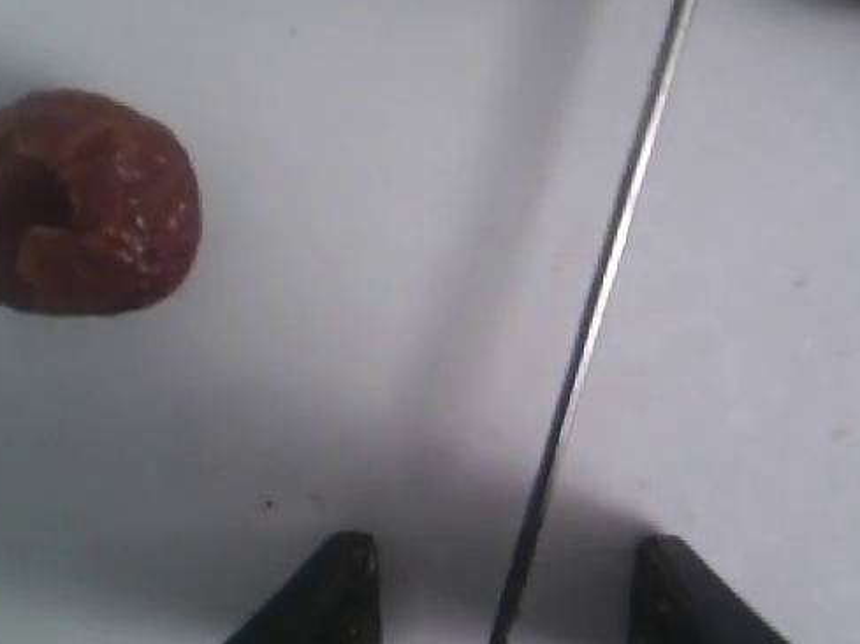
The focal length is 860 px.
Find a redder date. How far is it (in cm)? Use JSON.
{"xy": [72, 192], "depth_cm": 8.7}
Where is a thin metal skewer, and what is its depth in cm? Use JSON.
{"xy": [681, 11], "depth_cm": 10.2}
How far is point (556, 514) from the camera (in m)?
0.117
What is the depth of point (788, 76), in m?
0.104
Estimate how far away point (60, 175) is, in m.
0.087
